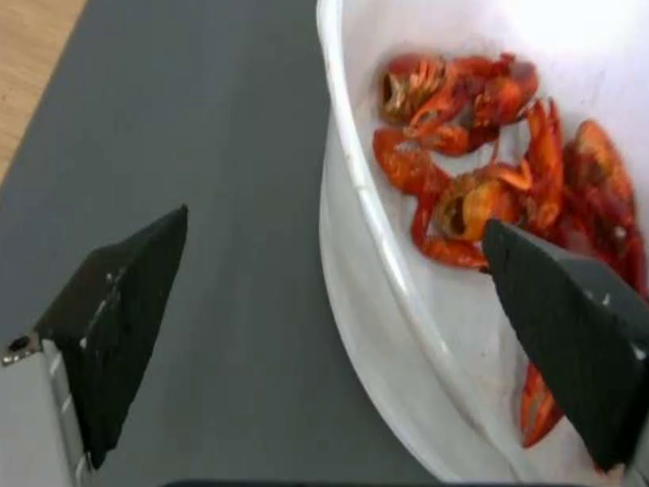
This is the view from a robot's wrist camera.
**Question:** Can you see the red shells? True or false?
**Answer:** True

